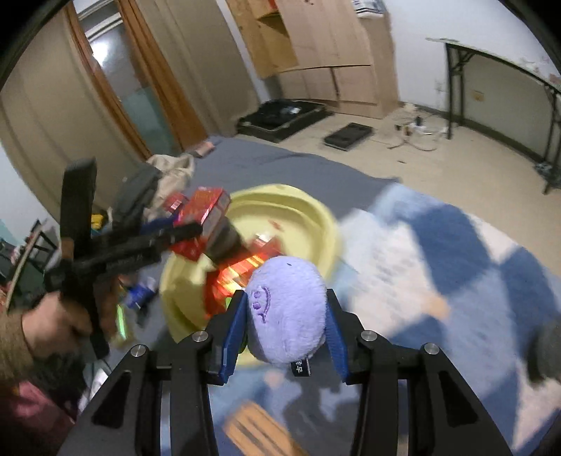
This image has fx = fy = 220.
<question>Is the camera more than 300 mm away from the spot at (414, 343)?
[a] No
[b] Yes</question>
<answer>[a]</answer>
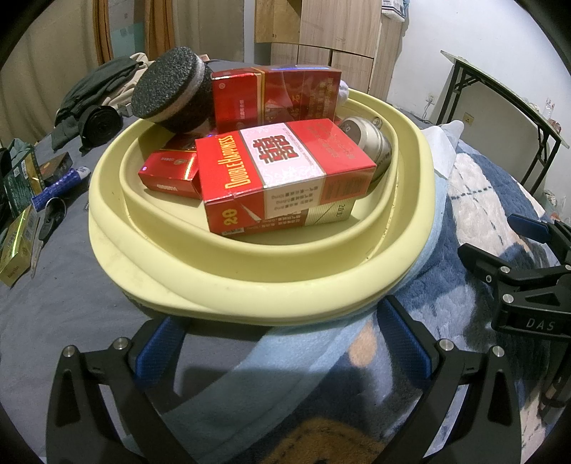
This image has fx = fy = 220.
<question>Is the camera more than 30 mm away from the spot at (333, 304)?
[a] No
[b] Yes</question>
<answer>[b]</answer>
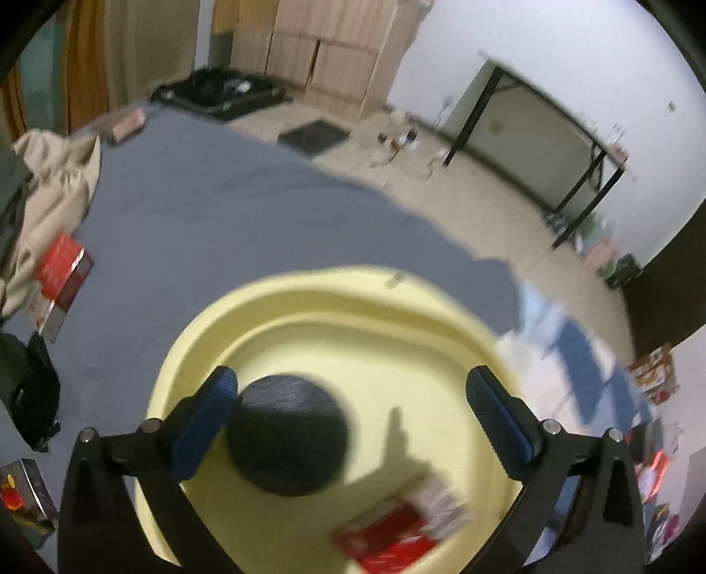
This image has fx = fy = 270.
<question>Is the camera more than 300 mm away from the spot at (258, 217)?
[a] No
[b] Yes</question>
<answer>[a]</answer>
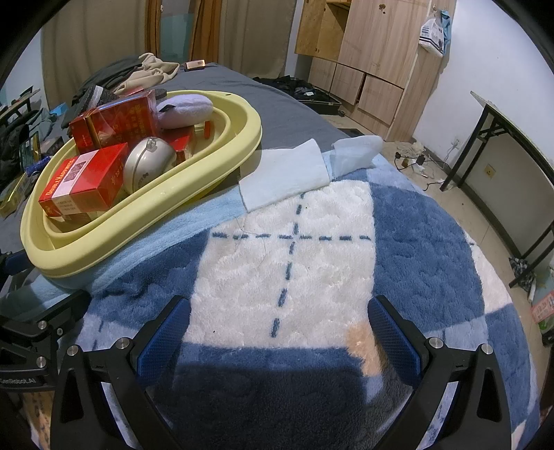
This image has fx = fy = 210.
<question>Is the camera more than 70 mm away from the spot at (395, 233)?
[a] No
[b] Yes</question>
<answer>[b]</answer>
